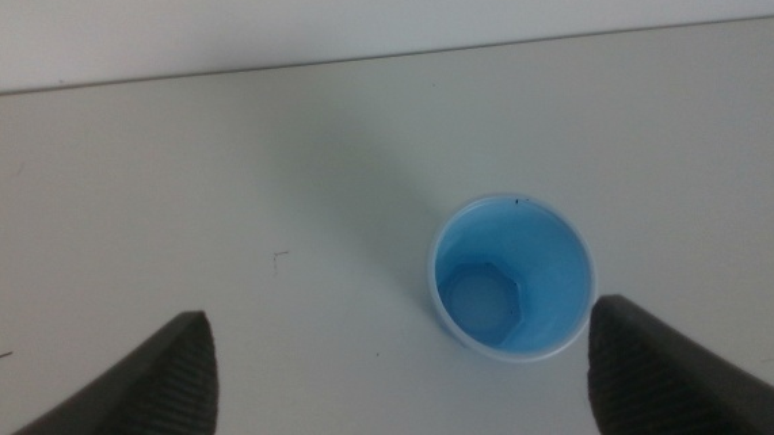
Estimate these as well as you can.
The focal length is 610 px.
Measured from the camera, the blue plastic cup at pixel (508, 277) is 0.336 m away.
